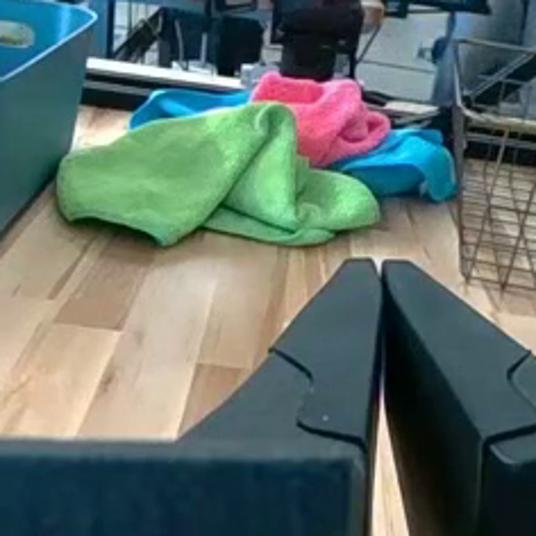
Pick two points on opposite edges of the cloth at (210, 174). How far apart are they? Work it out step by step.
Physical size ≈ 20.5 cm
Edges: (60, 174), (337, 174)
Apparent size = 337 − 60 = 277 px
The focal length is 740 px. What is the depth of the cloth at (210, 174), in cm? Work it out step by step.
Depth = focal length × physical size / apparent size = 740 × 20.5 / 277 = 54.8 cm
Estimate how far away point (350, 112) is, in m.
0.639
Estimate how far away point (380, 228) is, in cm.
58.3
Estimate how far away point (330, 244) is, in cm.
54.5
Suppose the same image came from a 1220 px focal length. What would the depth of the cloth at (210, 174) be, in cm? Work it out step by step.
Depth = focal length × physical size / apparent size = 1220 × 20.5 / 277 = 90.3 cm
